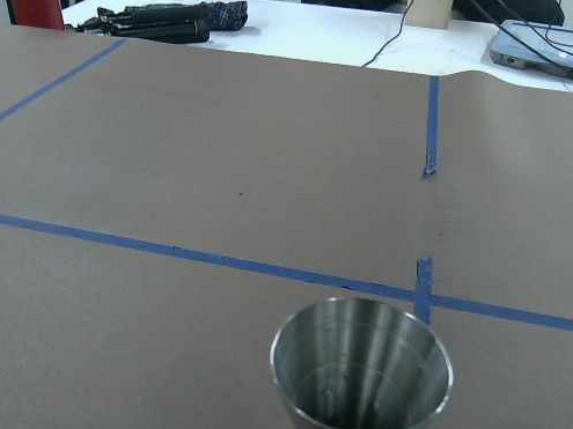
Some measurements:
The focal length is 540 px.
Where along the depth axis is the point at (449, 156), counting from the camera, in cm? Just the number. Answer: 48.8
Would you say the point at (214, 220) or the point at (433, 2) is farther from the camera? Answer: point at (433, 2)
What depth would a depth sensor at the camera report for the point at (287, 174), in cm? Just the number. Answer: 45.2
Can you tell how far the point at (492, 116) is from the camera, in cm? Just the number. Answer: 56.6
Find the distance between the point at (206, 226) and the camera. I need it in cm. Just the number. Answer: 38.7
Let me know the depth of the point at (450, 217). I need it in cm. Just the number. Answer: 40.7
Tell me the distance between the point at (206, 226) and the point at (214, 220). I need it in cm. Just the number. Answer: 0.9
